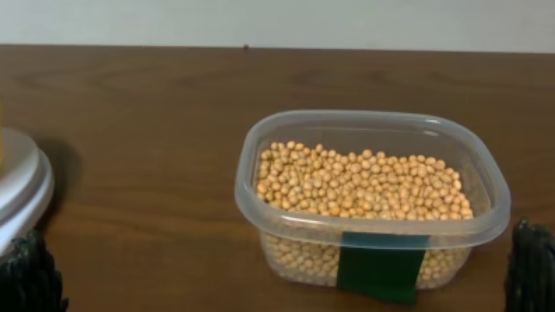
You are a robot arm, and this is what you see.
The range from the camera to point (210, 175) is 0.389 metres.
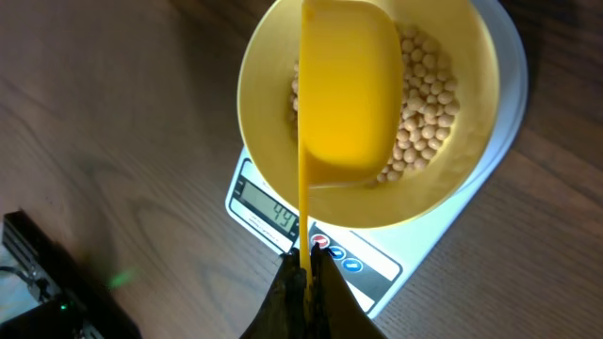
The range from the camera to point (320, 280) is 0.074 metres.
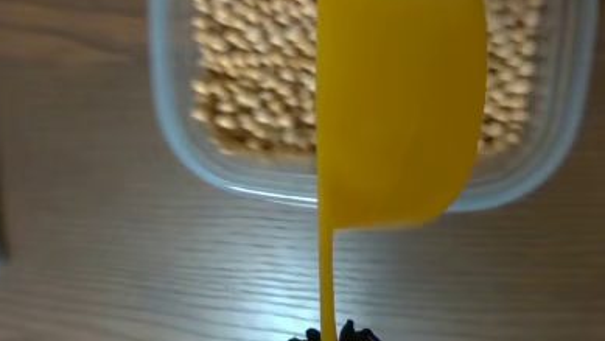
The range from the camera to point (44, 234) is 0.319 metres.
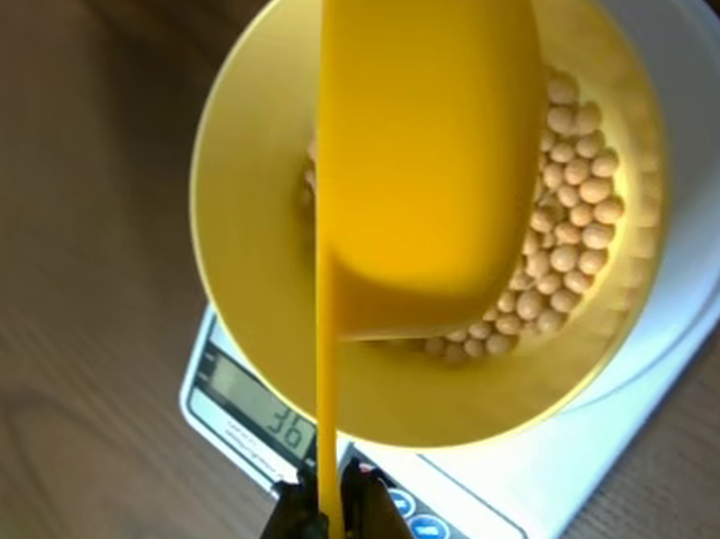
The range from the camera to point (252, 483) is 0.286 metres.
